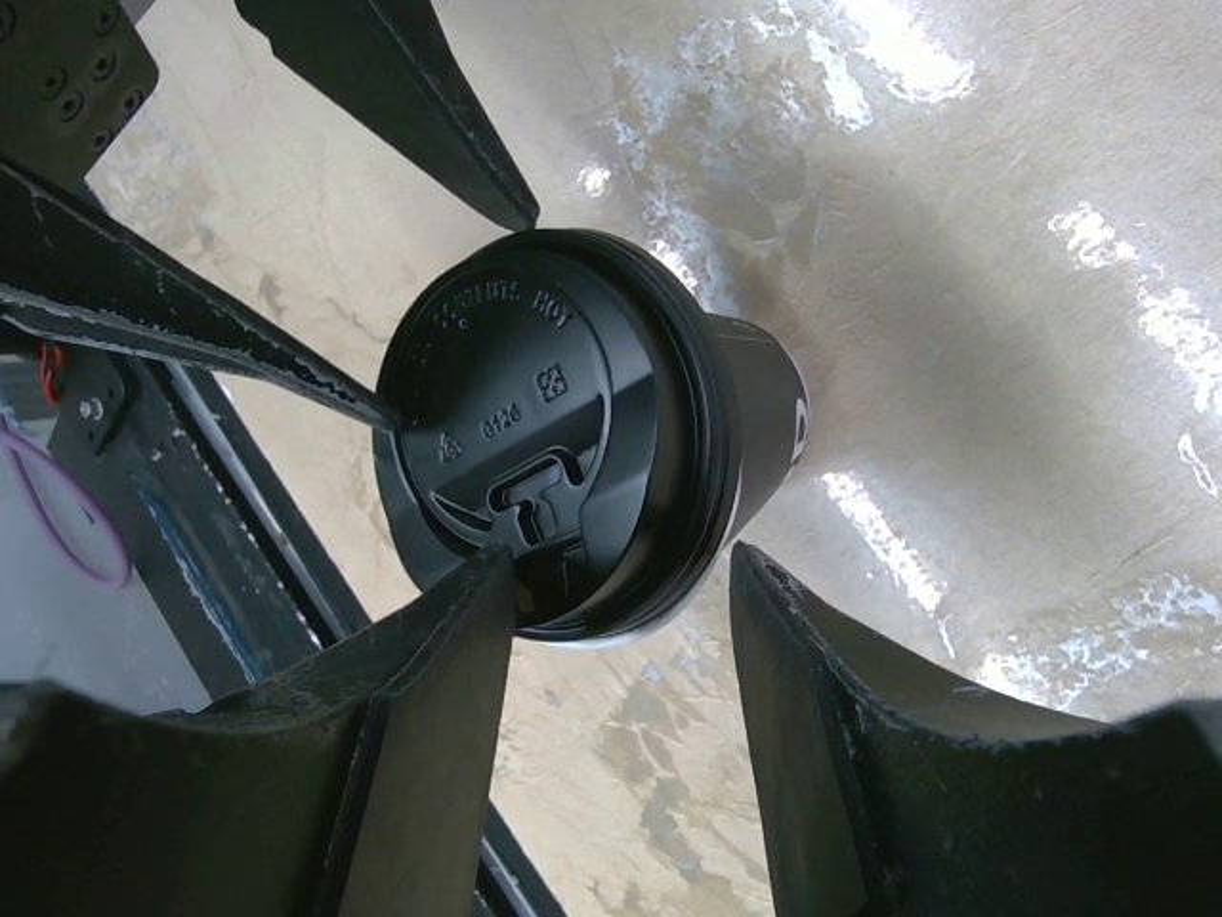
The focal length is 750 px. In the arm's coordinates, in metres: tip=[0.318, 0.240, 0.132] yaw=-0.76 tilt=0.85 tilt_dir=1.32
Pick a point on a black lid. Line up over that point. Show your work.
Black lid: at (548, 444)
Going straight down, the gripper lands at: (618, 560)
Gap right in the image ≈ -0.016 m
Gap up in the image ≈ 0.022 m
Image right, in the arm's axes = (cos(yaw), sin(yaw)) = (cos(-0.76), sin(-0.76)) = (0.725, -0.689)
Image up, in the arm's axes = (-sin(yaw), cos(yaw)) = (0.689, 0.725)
Move = gap right × image right + gap up × image up = -0.016 × (0.725, -0.689) + 0.022 × (0.689, 0.725) = (0.004, 0.027) m
Target = tip + move = (0.318, 0.240) + (0.004, 0.027) = (0.322, 0.267) m
Distance to move = √(0.004² + 0.027²) = 0.027 m
Lined up before moving (within 0.02 m)? 0.027 ≥ 0.02, so no
